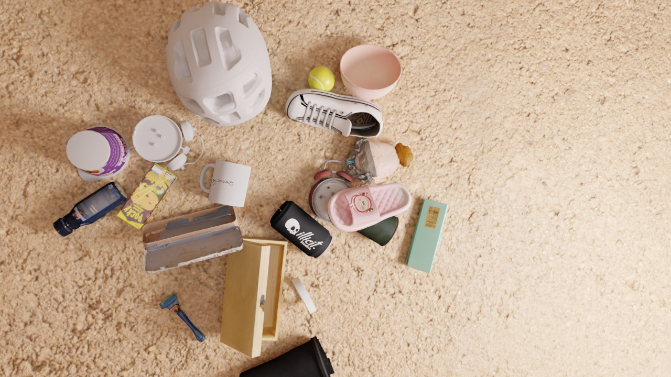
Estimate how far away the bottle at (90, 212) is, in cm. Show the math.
Edges: (56, 231), (122, 189)
True span parallel to the image plane ≈ 17.5 cm
Span in pixels = √((122 - 56)² + (231 - 189)²) = 78 px
Focal length ≈ 480 px
Distance = focal length · true span / span in pixels = 480 · 17.5 / 78 = 107.7 cm
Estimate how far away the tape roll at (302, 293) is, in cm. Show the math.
Edges: (294, 278), (313, 312)
True span parallel to the image plane ≈ 9.7 cm
Span in pixels = √((313 - 294)² + (312 - 278)²) = 39 px
Distance = focal length · true span / span in pixels = 480 · 9.7 / 39 = 119.4 cm
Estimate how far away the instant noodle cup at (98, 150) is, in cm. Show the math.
Edges: (65, 152), (129, 152)
True span parallel to the image plane ≈ 13.8 cm
Span in pixels = 129 - 65 = 64 px
Distance = focal length · true span / span in pixels = 480 · 13.8 / 64 = 103.5 cm
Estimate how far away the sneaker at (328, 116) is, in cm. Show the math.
Edges: (286, 102), (383, 124)
True span parallel to the image plane ≈ 23.8 cm
Span in pixels = √((383 - 286)² + (124 - 102)²) = 99 px
Distance = focal length · true span / span in pixels = 480 · 23.8 / 99 = 115.4 cm
